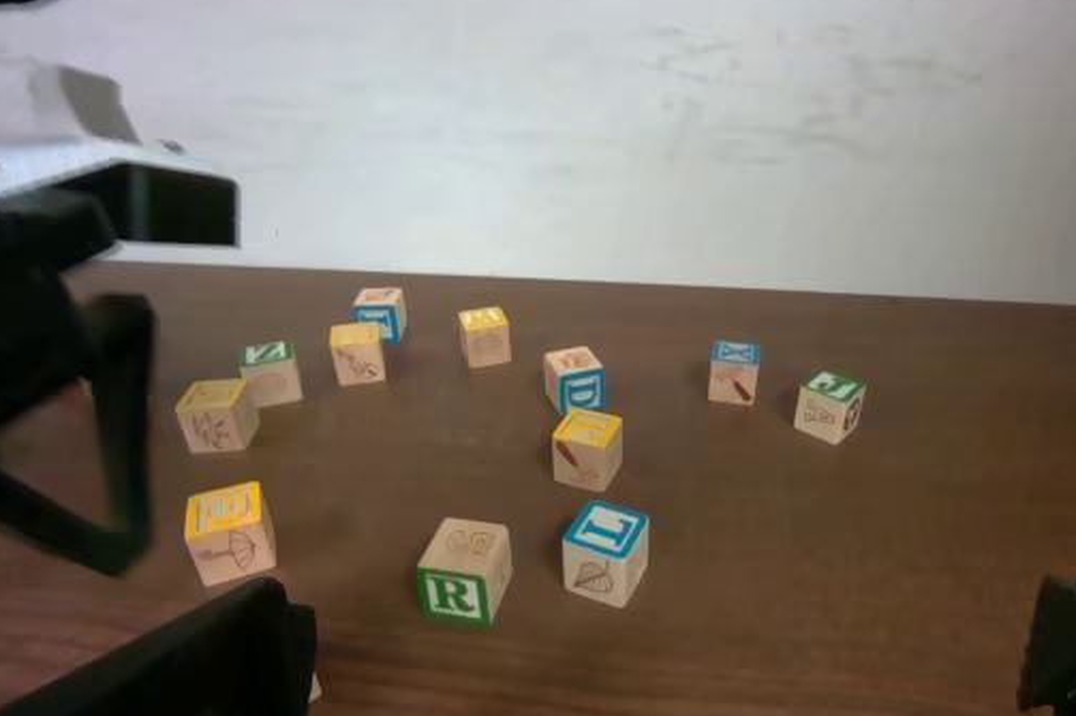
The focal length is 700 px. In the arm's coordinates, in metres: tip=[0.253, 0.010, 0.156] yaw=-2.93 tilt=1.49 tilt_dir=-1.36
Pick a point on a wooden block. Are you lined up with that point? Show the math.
Wooden block: pixel (608, 533)
Going straight down, the gripper lands: below the picture
Offset right in the picture ~ -0.010 m
Offset up in the picture ~ 0.164 m
Picture right, in the arm's axes = (cos(yaw), sin(yaw)) = (cos(-2.93), sin(-2.93)) = (-0.978, -0.210)
Picture up, in the arm's axes = (-sin(yaw), cos(yaw)) = (0.210, -0.978)
Move = offset right * picture right + offset up * picture up = -0.010 * (-0.978, -0.210) + 0.164 * (0.210, -0.978) = (0.044, -0.158) m
Goal = tip + move = (0.253, 0.010) + (0.044, -0.158) = (0.297, -0.148) m
Length of the move = sqrt(0.044**2 + (-0.158)**2) = 0.164 m
Lined up (within 0.02 m)? 0.164 >= 0.02, so no
